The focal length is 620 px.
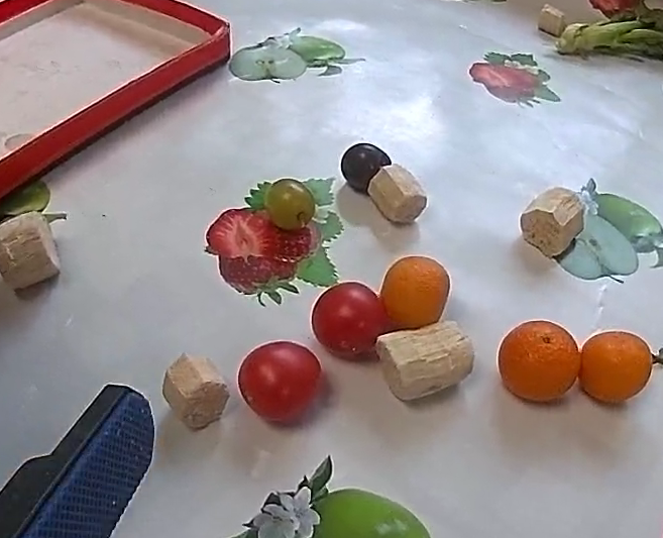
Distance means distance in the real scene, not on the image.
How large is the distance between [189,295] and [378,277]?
0.094m

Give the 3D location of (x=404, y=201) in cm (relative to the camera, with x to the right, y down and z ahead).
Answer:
(3.8, -3.5, 32.1)

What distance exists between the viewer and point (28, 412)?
242 mm

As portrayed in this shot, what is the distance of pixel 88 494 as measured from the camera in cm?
8.8

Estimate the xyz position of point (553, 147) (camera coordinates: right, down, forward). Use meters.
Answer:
(0.151, -0.082, 0.398)

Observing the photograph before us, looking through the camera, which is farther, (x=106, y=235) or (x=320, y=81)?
(x=320, y=81)

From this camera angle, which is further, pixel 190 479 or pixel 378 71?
pixel 378 71

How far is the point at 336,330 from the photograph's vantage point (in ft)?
0.866

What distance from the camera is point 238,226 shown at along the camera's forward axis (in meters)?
0.328

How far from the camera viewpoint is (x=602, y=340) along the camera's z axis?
0.257m

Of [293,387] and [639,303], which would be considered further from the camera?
[639,303]

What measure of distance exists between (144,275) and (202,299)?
34 mm

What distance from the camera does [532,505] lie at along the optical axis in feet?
0.757

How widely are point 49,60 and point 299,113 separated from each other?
0.211 meters

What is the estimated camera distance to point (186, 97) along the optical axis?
0.408 meters

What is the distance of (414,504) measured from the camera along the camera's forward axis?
0.756 feet

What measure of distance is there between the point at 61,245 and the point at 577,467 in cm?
27.3

